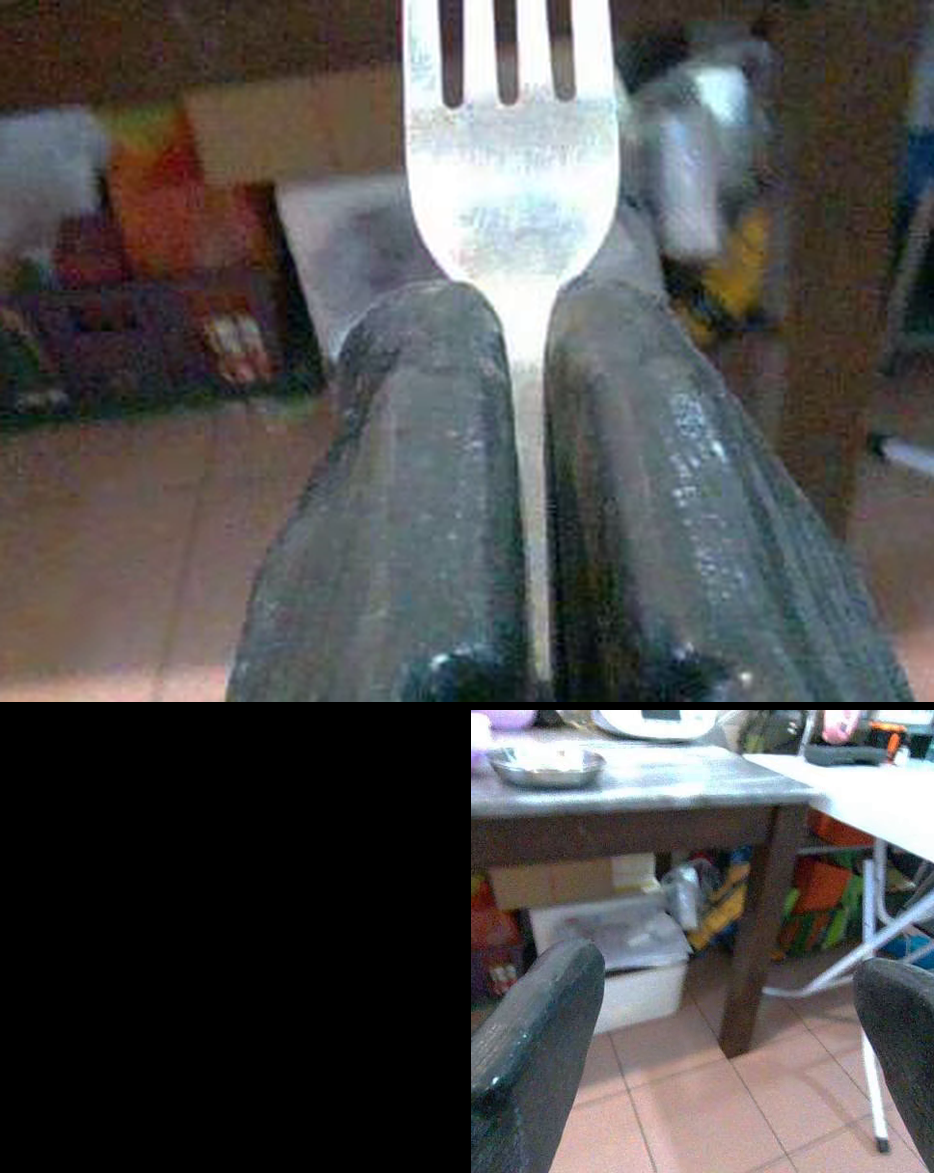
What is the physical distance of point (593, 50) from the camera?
0.12m

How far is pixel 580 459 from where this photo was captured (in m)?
0.07

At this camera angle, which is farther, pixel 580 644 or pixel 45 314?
pixel 45 314

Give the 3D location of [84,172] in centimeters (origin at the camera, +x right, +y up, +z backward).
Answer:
(-44.7, 20.9, -119.9)

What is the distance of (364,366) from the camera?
0.09 m

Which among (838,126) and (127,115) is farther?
(127,115)

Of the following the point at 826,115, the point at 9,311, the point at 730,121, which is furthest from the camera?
the point at 9,311

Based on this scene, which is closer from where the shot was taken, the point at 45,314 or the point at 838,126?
the point at 838,126

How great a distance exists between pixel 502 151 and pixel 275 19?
1.435 feet

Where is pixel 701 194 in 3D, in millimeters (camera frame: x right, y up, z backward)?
(220, 146, -972)

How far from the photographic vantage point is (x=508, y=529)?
6.6 centimetres

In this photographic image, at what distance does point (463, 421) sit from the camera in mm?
73

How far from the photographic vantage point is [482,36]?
0.397 feet

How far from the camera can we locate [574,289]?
3.66 inches

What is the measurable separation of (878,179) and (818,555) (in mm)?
568

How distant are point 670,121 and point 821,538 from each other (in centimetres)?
92.8

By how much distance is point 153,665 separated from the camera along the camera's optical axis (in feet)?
3.33

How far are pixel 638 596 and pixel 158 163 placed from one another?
111.9cm

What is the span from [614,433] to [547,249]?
43 millimetres

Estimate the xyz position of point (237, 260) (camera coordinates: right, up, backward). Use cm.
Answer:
(-26.2, 10.5, -118.1)

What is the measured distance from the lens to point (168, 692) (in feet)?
3.26

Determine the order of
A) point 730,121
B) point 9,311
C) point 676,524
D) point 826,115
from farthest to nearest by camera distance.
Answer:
point 9,311 → point 730,121 → point 826,115 → point 676,524
